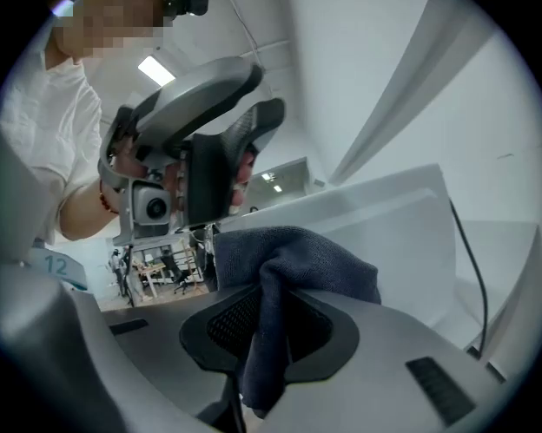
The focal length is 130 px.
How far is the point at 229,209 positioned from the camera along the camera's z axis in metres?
0.108

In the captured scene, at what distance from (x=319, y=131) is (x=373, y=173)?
3.564ft

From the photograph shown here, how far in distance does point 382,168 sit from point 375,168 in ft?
0.342

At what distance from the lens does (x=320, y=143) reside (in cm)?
186.6

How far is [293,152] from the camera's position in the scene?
244.4 centimetres

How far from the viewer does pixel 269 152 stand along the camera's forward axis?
8.354 ft

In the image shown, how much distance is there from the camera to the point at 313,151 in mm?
2358

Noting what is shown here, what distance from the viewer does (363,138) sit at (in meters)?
0.879

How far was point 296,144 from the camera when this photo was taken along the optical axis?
2424mm

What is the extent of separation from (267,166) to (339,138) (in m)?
1.617

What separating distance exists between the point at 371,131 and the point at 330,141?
70.9cm

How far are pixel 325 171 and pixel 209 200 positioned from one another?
8.016ft

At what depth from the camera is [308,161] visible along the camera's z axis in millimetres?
2395

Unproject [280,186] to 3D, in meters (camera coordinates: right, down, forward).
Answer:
(0.398, -1.330, 5.603)

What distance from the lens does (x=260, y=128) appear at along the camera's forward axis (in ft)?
0.251

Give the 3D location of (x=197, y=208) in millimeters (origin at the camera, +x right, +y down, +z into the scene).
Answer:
(-64, -7, 105)

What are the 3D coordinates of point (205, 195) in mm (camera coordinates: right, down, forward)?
(-56, -18, 104)

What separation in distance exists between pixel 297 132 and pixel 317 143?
70.7cm
